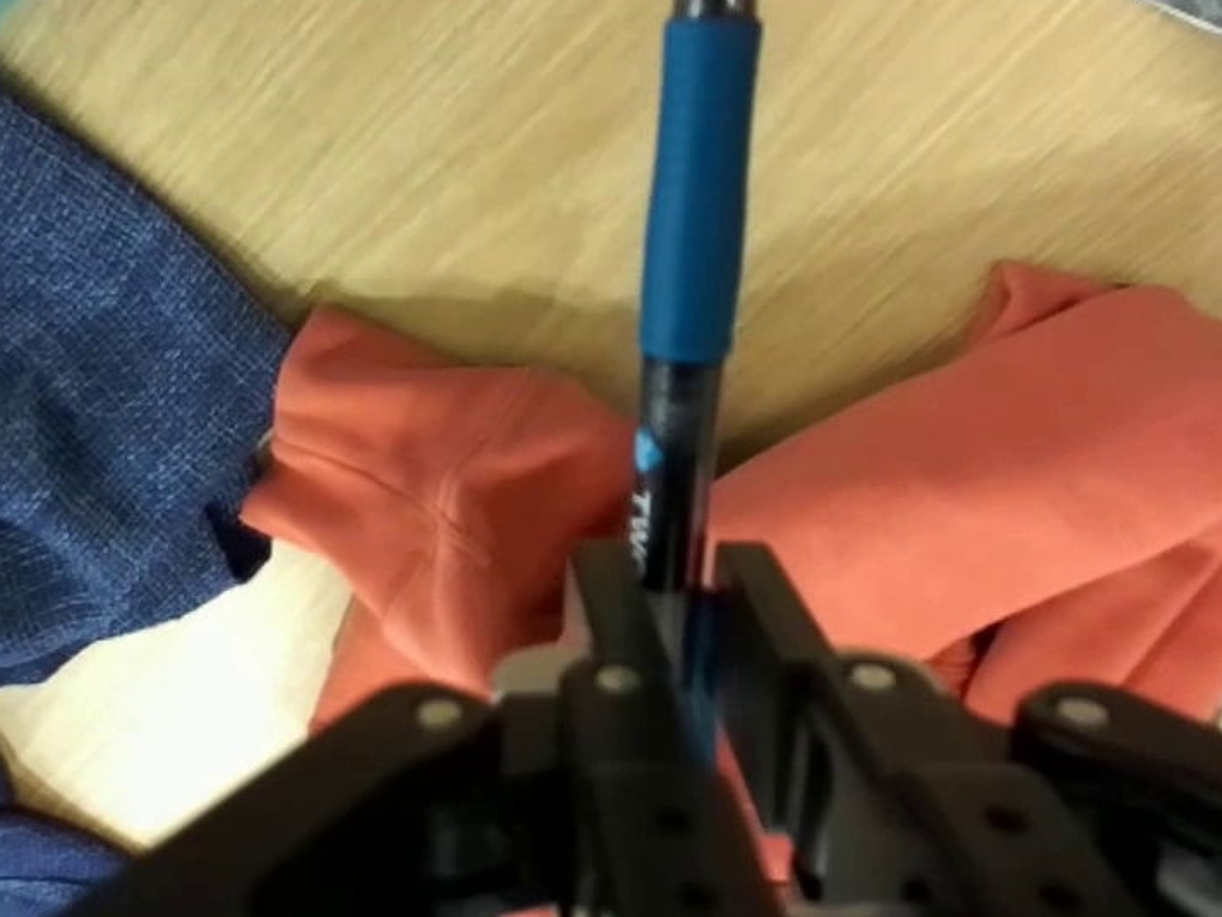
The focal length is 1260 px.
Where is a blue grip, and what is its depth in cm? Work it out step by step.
Position in the image: (699, 186)
Opposite edges: (683, 363), (715, 20)
Span in the image = sqrt((715 - 683)^2 + (363 - 20)^2) = 344 px
Real span: about 3.9 cm
Depth = focal length * real span / span in the image = 1260 * 3.9 / 344 = 14.3 cm
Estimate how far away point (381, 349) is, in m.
0.406
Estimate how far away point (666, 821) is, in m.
0.097
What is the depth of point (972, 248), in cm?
39.1
